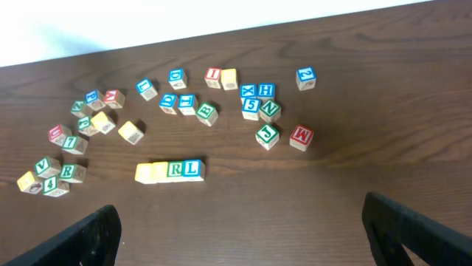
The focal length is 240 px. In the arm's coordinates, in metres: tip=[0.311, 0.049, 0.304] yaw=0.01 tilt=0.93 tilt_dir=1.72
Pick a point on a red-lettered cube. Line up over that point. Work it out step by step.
Red-lettered cube: pixel (302, 135)
Going straight down, the gripper lands at: (269, 249)
Error right in the image ≈ 0.066 m
Error up in the image ≈ 0.170 m
Image right, in the arm's axes = (cos(yaw), sin(yaw)) = (cos(0.01), sin(0.01)) = (1.000, 0.010)
Image up, in the arm's axes = (-sin(yaw), cos(yaw)) = (-0.010, 1.000)
Move = error right × image right + error up × image up = 0.066 × (1.000, 0.010) + 0.170 × (-0.010, 1.000) = (0.064, 0.171) m
New position = tip + move = (0.311, 0.049) + (0.064, 0.171) = (0.375, 0.220) m
Length of the move = √(0.064² + 0.171²) = 0.183 m
Lined up to begin with (within 0.02 m)? 0.183 ≥ 0.02, so no
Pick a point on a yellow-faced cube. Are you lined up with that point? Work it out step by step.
Yellow-faced cube: pixel (130, 132)
Going straight down, the gripper lands at: (269, 249)
Error right in the image ≈ -0.259 m
Error up in the image ≈ 0.204 m
Image right, in the arm's axes = (cos(yaw), sin(yaw)) = (cos(0.01), sin(0.01)) = (1.000, 0.010)
Image up, in the arm's axes = (-sin(yaw), cos(yaw)) = (-0.010, 1.000)
Move = error right × image right + error up × image up = -0.259 × (1.000, 0.010) + 0.204 × (-0.010, 1.000) = (-0.261, 0.201) m
New position = tip + move = (0.311, 0.049) + (-0.261, 0.201) = (0.050, 0.250) m
Length of the move = √((-0.261)² + 0.201²) = 0.329 m
Lined up (within 0.02 m)? 0.329 ≥ 0.02, so no
